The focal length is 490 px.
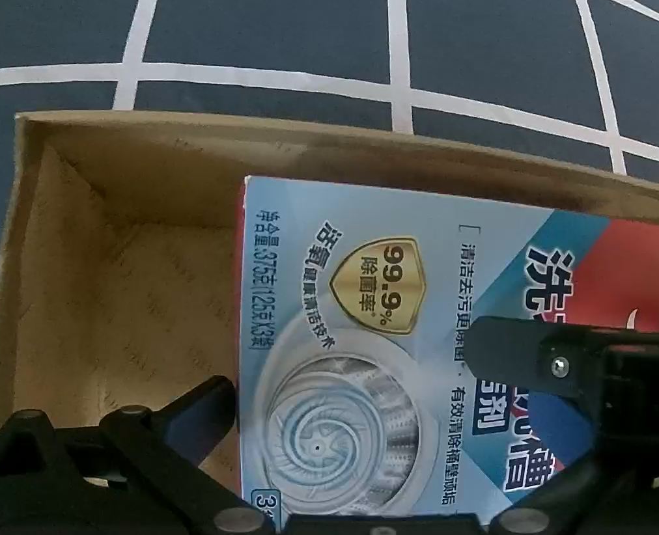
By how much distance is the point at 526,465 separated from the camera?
0.457 feet

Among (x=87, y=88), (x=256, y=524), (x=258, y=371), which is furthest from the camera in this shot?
(x=87, y=88)

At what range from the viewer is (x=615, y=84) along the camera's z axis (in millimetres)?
279

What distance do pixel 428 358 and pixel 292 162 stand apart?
0.076 metres

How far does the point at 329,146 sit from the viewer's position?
0.466ft

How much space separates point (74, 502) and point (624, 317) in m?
0.172

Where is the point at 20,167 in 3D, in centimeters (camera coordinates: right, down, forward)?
(-9.8, -3.1, 12.5)

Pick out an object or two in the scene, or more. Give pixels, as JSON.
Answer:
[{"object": "open brown cardboard box", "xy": [45, 250]}]

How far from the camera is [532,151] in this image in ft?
0.846

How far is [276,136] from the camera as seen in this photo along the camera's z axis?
13.8cm

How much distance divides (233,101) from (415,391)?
174mm

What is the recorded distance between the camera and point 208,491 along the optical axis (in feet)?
0.224

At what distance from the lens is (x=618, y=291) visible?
0.151 m

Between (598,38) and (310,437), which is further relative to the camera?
(598,38)

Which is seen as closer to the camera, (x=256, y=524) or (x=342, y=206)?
(x=256, y=524)

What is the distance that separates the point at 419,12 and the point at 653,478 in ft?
0.907

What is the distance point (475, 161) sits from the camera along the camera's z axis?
0.475 feet

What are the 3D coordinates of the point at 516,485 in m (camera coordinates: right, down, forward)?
(0.060, 0.073, 0.138)
